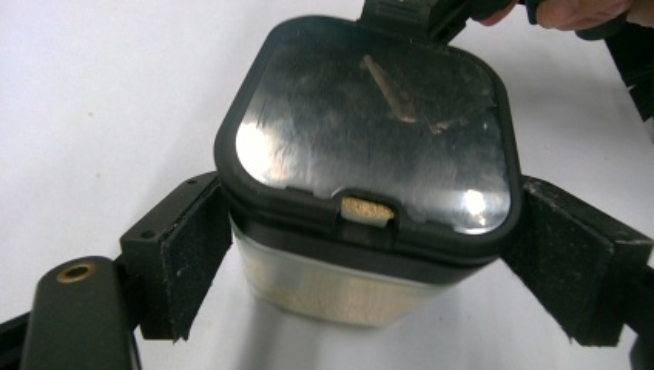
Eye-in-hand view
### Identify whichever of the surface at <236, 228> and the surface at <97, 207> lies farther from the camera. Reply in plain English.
Farther: the surface at <97, 207>

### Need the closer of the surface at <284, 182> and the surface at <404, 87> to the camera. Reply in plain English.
Going with the surface at <284, 182>.

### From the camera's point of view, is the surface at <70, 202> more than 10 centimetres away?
Yes.

